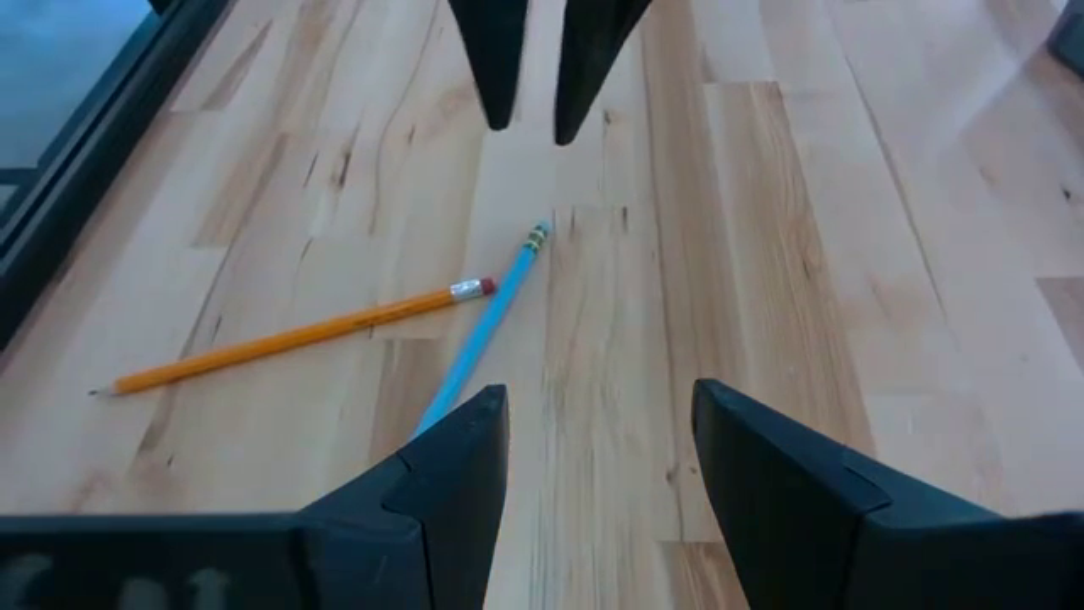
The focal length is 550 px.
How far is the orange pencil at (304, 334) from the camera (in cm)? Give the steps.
Actual span: about 19.3 cm
Endpoints: (90, 394), (494, 283)
Span in pixels = sqrt((494 - 90)^2 + (394 - 283)^2) = 419 px
Depth = focal length * actual span / span in pixels = 550 * 19.3 / 419 = 25.3 cm
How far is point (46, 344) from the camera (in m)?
0.268
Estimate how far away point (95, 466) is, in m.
0.233
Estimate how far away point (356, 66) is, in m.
0.371
